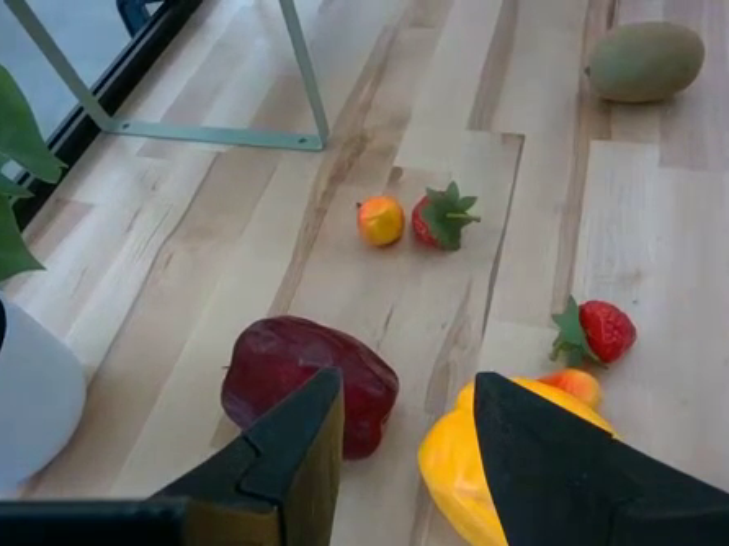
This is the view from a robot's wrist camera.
How far is the yellow fruit @ (x=461, y=469) displaced sideways from the gripper fingers?
It's 2.8 cm right.
How far is the maroon fruit @ (x=275, y=357) displaced sideways from the gripper fingers?
It's 5.0 cm left.
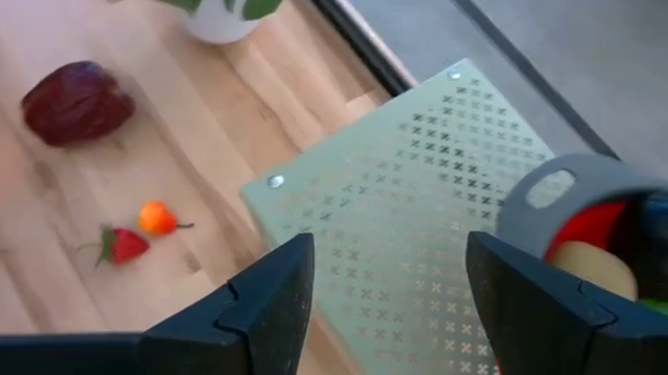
How far is the green stand @ (x=413, y=213) displaced sideways from the gripper fingers?
It's 2.4 cm right.
